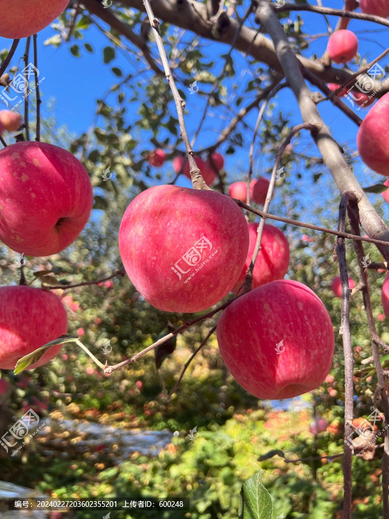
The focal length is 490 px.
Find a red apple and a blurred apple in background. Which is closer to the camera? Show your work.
Red apple: at (183, 246), depth ≈ 31.7 cm
Blurred apple in background: at (266, 256), depth ≈ 48.6 cm
Compare the depths: 31.7 < 48.6
Answer: red apple
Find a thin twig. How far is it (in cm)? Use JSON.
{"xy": [268, 200], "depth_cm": 35.8}
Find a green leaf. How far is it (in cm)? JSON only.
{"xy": [41, 353], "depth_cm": 34.3}
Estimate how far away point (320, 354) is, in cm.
37.7
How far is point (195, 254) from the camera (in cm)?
31.7
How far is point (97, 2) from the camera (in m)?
0.65
